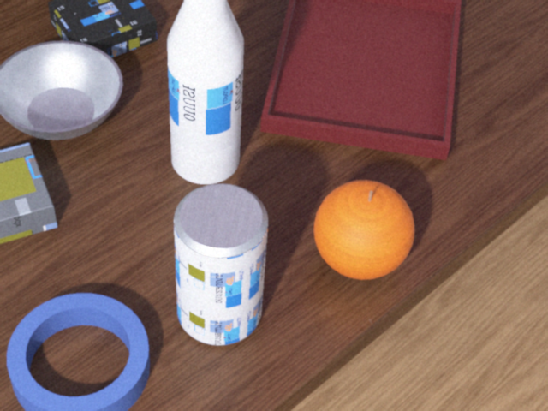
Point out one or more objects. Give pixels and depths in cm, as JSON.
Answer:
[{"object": "box", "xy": [104, 24], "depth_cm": 99.5}]

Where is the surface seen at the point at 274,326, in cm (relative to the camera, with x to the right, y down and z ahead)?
(0.0, 9.5, 82.4)

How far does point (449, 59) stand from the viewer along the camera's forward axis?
1.021 m

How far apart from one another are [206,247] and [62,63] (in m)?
0.335

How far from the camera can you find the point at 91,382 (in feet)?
2.575

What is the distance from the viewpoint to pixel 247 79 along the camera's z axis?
3.274 ft

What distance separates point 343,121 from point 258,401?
0.979ft

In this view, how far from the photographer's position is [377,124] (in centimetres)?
96.4

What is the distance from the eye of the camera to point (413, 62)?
1.019 metres

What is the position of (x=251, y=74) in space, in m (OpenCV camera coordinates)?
(-0.022, -0.125, 1.003)

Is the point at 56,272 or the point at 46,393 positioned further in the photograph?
the point at 56,272

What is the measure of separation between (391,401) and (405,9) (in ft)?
2.138

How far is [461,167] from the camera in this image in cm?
94.0

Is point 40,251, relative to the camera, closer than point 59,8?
Yes

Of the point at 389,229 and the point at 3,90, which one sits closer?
the point at 389,229

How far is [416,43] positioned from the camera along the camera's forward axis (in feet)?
3.405

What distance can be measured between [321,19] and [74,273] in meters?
0.380

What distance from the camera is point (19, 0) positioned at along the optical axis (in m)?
1.053
